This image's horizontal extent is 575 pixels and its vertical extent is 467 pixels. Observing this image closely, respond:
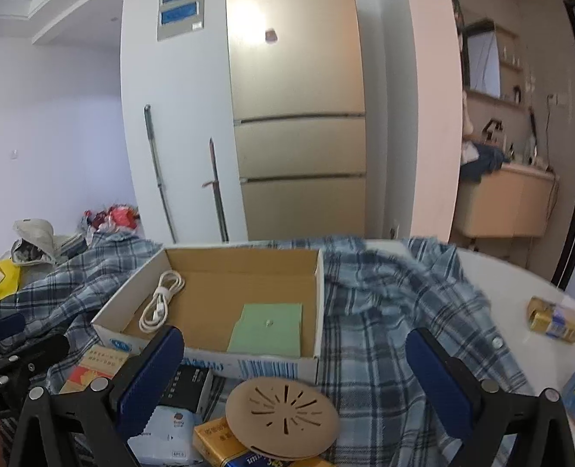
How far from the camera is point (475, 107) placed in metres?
1.247

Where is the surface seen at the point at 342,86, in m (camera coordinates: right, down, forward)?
(0.211, -0.577, 0.904)

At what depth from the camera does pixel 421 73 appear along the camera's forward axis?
35.40 inches

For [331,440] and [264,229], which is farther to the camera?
[264,229]

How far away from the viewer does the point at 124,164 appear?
293.7cm

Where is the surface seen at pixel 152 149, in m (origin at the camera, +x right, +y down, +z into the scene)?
(-0.891, -0.571, 1.538)

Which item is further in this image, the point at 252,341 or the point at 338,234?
the point at 338,234

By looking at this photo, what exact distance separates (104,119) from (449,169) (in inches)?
140.26

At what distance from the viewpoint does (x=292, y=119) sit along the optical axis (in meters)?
0.973

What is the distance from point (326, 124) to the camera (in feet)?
3.186

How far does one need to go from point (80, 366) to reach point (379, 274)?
1.196ft

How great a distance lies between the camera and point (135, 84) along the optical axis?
1361mm

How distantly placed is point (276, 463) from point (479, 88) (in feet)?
6.812

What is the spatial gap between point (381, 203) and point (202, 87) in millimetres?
1339

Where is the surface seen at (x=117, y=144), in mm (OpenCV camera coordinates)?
(-2197, -1196, 2785)

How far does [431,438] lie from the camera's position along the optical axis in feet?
0.423

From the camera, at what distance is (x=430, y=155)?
1.046 metres

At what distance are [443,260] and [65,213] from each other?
3.215 m

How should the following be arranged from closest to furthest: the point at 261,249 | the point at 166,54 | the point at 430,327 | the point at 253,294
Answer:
1. the point at 430,327
2. the point at 253,294
3. the point at 261,249
4. the point at 166,54

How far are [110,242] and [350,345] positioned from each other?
45.5 cm

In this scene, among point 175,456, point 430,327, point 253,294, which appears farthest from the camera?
point 253,294

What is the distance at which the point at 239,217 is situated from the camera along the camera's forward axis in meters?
1.706
